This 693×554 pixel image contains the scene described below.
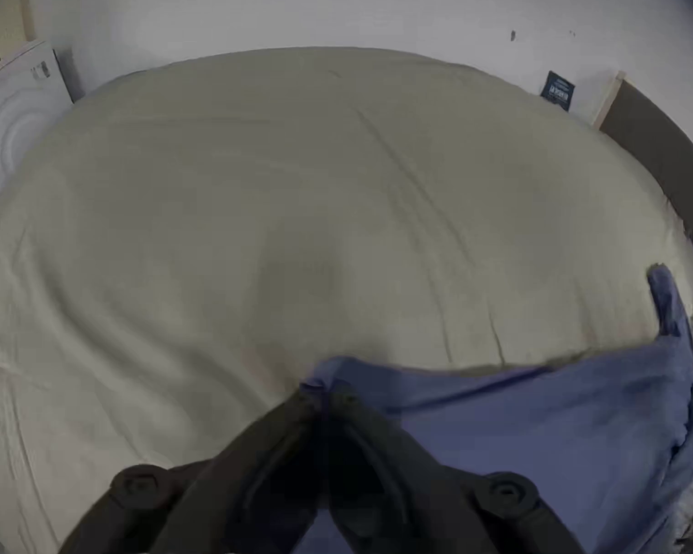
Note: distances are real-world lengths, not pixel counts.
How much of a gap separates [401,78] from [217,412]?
0.529 m

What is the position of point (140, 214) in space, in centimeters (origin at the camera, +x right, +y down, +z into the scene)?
(-16.0, -4.9, 15.6)

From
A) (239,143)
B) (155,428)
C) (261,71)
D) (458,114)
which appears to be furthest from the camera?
(261,71)

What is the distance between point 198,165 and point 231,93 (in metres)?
0.194

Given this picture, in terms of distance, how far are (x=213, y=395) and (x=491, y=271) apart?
18.4cm

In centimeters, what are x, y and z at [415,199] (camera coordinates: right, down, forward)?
(5.2, -5.8, 18.7)

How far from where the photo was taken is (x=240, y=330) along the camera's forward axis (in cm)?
12.4

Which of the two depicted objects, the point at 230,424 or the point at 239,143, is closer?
the point at 230,424

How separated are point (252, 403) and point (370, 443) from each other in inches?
2.59

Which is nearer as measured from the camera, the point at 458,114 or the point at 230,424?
the point at 230,424

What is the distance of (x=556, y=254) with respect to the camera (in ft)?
0.598

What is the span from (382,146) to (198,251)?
0.183 m

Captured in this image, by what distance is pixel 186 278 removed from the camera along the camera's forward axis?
0.441ft

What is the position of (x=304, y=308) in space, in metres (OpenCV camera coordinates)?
(-0.022, 0.017, 0.135)

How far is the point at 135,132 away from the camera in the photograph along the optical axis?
0.225 meters

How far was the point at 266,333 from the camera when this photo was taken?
4.93 inches

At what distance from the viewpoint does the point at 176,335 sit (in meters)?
0.117

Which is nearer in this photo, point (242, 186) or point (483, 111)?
point (242, 186)

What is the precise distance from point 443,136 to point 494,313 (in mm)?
211

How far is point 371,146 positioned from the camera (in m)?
0.221

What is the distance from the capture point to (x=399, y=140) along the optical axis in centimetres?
23.2

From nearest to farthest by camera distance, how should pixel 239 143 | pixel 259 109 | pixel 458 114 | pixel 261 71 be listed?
pixel 239 143 → pixel 259 109 → pixel 458 114 → pixel 261 71

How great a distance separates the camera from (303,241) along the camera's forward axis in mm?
156
